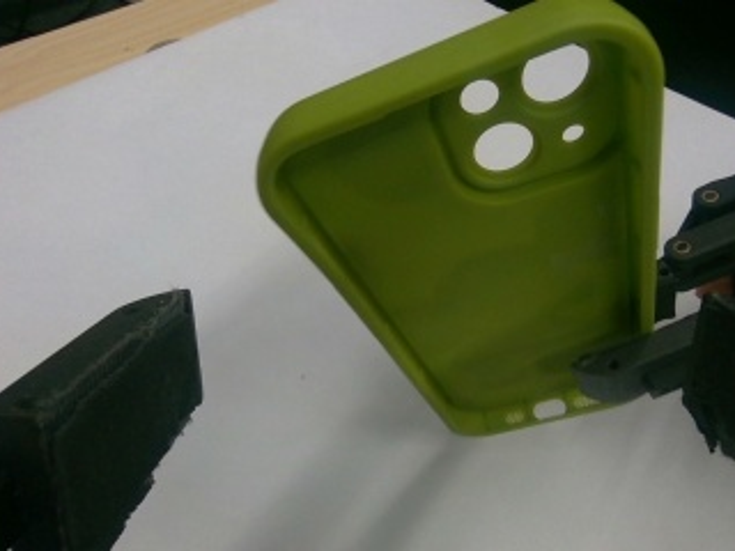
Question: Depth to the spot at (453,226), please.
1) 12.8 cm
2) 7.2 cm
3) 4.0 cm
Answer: 1)

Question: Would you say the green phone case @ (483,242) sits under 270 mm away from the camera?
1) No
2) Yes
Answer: 2)

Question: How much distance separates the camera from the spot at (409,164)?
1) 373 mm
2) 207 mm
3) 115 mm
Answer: 3)

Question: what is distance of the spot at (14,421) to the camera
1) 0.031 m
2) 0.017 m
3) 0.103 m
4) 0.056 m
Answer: 4)

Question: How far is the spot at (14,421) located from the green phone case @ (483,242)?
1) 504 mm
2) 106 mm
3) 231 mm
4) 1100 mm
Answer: 2)

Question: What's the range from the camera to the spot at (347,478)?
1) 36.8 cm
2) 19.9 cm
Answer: 2)

